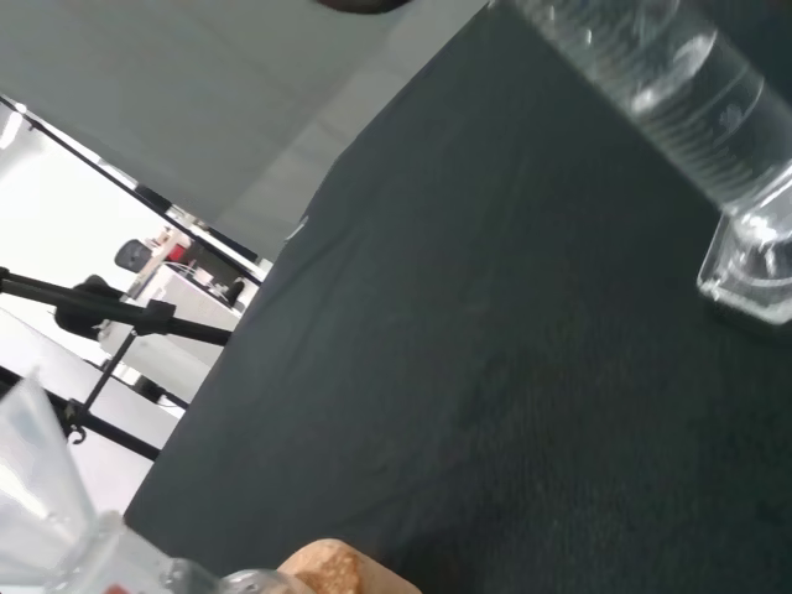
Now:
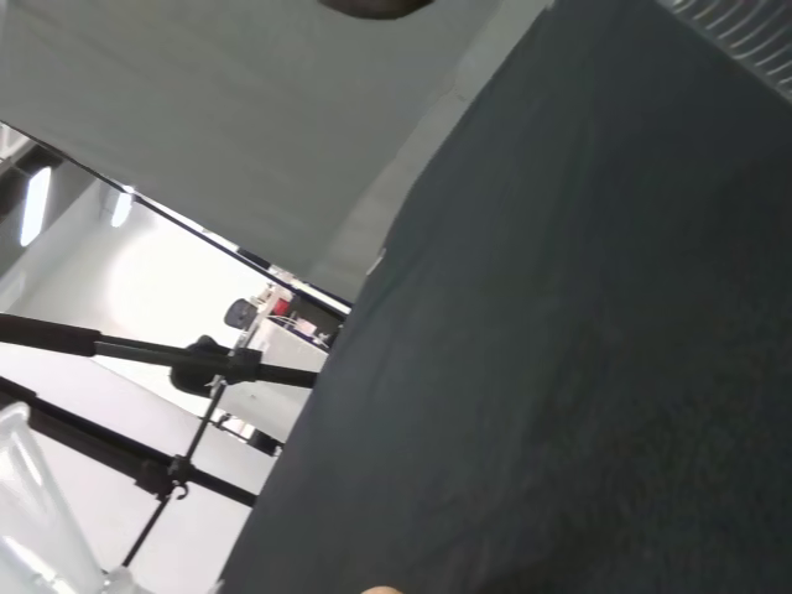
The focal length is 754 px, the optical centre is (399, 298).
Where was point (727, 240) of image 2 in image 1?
[638, 278]
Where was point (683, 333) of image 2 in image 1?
[597, 350]
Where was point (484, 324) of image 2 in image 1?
[416, 313]
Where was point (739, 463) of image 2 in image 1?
[633, 460]
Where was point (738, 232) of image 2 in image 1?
[648, 272]
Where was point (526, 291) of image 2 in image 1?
[458, 289]
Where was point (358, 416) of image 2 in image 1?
[279, 381]
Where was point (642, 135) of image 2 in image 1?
[574, 166]
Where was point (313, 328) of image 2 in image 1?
[210, 278]
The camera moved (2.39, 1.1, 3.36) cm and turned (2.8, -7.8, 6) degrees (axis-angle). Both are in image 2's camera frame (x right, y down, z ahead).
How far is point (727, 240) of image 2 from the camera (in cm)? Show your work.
Match in image 1: (638, 278)
Lens distortion: small
Corrected for the turn = (638, 278) rotated by (-2.8, 7.8, -6) degrees = (755, 283)
Disparity in y = 283 − 240 = 43 px
Pixels from centre = 283 − 298 = -15 px
Depth = (focal length × move down − pixels from centre × move ahead) ÷ disparity = (754 × 1.1 − (-15) × 3.36) ÷ 43 = (829.4 − (-50.4)) ÷ 43 = 879.8 ÷ 43 = 20.5 cm
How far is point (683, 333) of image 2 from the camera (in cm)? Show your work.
Match in image 1: (597, 350)
Lens distortion: small
Corrected for the turn = (597, 350) rotated by (-2.8, 7.8, -6) degrees = (719, 363)
Disparity in x = 719 − 683 = 36 px
Pixels from centre = 719 − 399 = 320 px
Depth = (focal length × move right − pixels from centre × move ahead) ÷ disparity = (754 × 2.39 − 320 × 3.36) ÷ 36 = (1802.06 − 1075.2) ÷ 36 = 726.86 ÷ 36 = 20.2 cm
